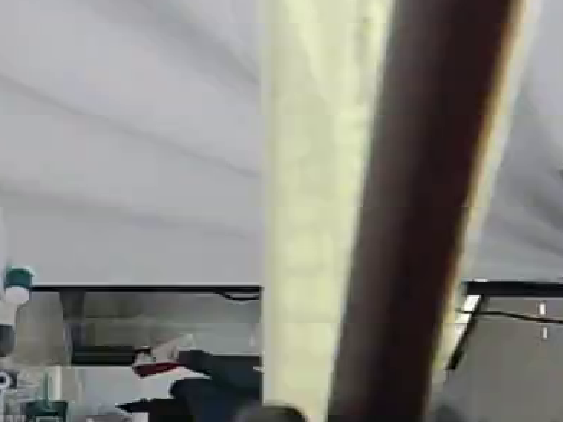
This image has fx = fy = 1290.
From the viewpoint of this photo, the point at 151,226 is 2332 millimeters away.
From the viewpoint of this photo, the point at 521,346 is 6054 millimeters away.
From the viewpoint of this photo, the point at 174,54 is 1891 millimeters away.
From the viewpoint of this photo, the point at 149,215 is 2289 millimeters away.
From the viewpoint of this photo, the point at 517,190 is 2280 millimeters away.
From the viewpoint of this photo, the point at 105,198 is 2225 millimeters away.
